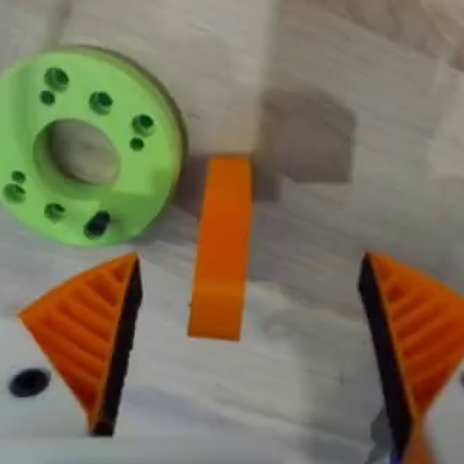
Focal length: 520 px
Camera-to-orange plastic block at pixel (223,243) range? Around 7.5 in
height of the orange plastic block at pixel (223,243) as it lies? Around 3.6 in
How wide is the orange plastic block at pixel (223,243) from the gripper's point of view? Around 0.7 in
